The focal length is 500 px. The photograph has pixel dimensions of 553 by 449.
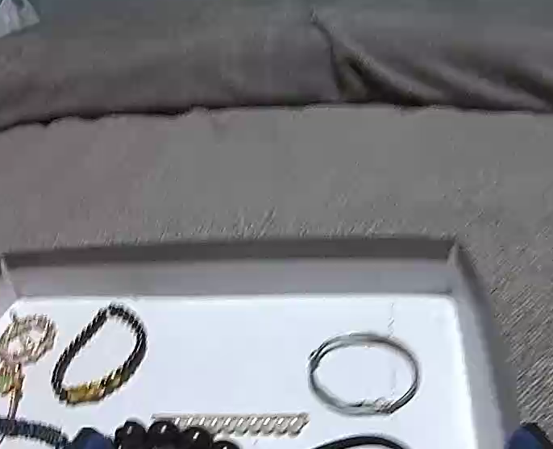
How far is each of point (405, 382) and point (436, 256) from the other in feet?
0.24

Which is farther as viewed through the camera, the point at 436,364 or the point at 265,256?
the point at 265,256

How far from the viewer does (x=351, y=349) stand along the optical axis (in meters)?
0.23

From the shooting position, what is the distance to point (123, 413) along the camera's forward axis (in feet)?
0.68

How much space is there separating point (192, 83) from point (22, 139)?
0.28 metres

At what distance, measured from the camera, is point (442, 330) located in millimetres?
231

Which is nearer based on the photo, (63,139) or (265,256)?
(265,256)

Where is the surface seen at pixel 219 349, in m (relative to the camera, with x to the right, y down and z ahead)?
(-0.029, 0.062, 0.241)

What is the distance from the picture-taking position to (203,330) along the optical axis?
0.840 feet

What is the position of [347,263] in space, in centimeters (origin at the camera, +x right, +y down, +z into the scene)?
(3.7, 2.0, 25.9)

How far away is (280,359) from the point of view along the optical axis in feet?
0.75

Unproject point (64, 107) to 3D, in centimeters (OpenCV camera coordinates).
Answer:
(-34.0, -19.7, 73.8)

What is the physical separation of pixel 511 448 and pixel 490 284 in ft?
0.60

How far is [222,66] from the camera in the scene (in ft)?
2.23

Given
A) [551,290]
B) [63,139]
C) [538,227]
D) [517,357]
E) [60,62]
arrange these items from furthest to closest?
[60,62], [63,139], [538,227], [551,290], [517,357]

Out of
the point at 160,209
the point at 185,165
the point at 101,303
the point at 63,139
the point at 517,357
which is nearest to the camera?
the point at 517,357

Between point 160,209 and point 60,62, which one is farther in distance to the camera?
point 60,62

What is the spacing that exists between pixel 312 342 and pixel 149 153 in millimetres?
376

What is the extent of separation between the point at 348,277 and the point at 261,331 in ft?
0.18

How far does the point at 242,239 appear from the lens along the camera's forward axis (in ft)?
0.88

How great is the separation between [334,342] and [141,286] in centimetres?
12.4

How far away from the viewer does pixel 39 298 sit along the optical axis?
304 mm

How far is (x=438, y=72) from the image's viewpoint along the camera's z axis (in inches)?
23.87
